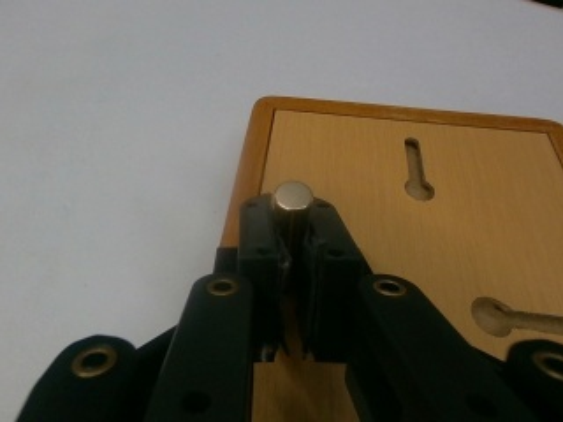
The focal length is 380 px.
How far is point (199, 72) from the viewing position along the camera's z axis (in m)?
0.207

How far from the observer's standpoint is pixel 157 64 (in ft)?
0.691

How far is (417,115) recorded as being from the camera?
0.496ft

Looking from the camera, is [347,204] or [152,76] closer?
[347,204]

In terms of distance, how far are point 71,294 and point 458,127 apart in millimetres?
151

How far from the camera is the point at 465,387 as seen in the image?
0.050 m

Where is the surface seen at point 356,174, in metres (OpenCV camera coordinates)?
(0.024, -0.012, 0.125)

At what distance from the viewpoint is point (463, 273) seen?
0.098 metres

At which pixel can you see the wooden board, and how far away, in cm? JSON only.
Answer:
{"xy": [417, 238], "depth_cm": 10.4}

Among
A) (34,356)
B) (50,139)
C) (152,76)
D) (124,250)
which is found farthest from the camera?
(152,76)

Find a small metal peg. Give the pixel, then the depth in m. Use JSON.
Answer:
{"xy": [292, 204], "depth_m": 0.088}

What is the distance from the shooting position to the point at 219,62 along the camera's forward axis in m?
0.213

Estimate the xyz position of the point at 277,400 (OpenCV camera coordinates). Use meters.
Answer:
(-0.001, 0.039, 0.078)

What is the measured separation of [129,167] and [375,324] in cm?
13.4

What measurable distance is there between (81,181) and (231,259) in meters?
0.104

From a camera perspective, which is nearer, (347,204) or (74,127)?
(347,204)

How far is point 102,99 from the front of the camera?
0.190 m

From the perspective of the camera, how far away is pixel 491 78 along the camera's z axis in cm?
21.2

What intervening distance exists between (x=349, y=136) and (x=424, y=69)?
0.103 m
